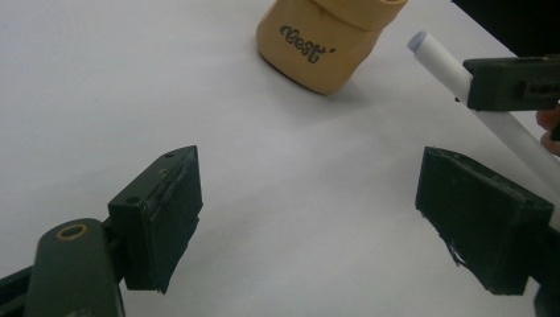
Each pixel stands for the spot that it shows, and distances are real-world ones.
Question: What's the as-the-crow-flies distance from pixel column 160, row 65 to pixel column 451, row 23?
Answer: 42.1 centimetres

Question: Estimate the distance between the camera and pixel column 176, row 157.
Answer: 8.0 centimetres

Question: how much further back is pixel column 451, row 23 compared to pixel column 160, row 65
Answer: 22.9 centimetres

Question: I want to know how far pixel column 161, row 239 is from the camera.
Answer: 6.6 centimetres

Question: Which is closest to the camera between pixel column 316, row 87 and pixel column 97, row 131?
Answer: pixel column 97, row 131

